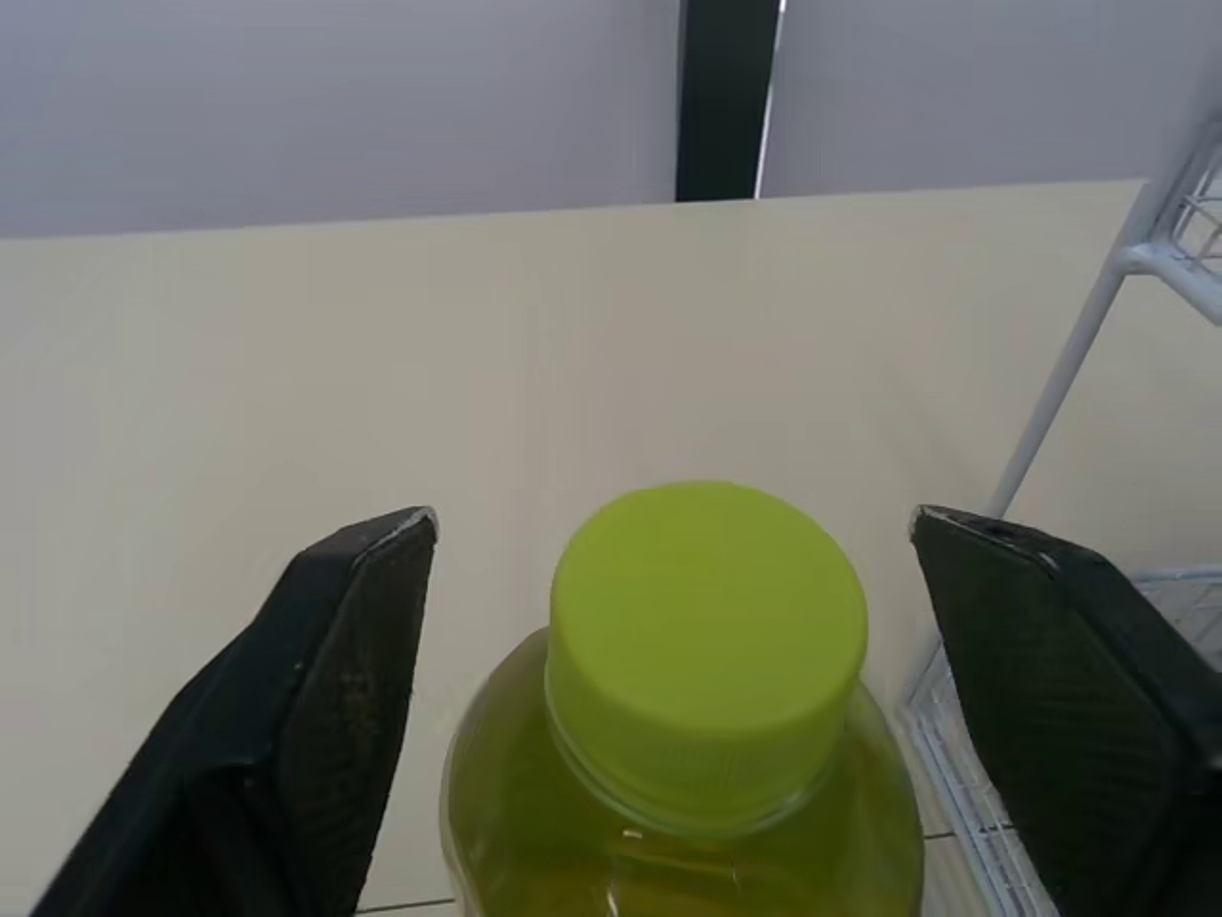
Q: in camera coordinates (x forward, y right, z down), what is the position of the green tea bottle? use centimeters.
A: (6.0, 0.5, 2.3)
